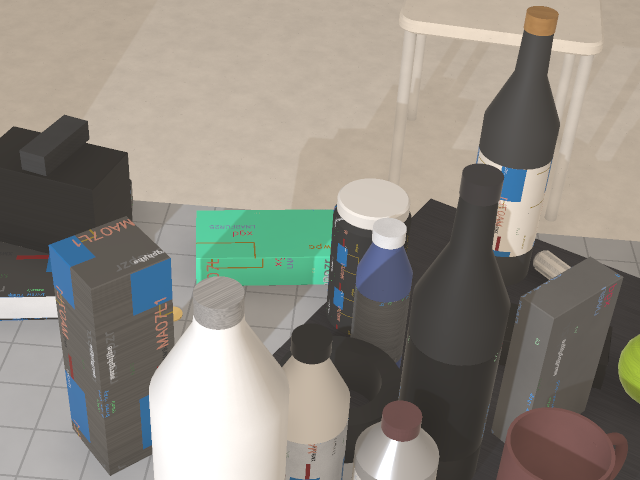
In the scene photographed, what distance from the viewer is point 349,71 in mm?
3006

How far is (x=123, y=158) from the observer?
41.60 inches

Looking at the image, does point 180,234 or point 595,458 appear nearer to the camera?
point 595,458

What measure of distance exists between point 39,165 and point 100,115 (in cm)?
176.2

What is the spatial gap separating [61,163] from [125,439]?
12.28 inches

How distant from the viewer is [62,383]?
0.970 m

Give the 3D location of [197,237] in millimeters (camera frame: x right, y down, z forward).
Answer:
(-130, -3, 1099)

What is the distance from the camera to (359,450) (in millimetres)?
794

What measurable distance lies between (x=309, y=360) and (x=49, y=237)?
1.397ft

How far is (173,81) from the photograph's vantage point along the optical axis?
2902 mm

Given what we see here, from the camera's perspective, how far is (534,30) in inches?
38.11

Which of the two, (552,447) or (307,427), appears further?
(552,447)

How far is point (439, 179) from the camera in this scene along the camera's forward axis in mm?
2568

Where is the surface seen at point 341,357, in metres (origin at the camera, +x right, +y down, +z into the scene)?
(0.020, 0.109, 0.961)

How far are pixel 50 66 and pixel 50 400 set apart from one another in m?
2.147

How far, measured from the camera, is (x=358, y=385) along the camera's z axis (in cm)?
97.4

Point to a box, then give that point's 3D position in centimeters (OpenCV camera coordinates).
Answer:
[112, 335], at (-16.0, 7.4, 79.9)

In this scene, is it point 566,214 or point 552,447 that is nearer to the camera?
point 552,447
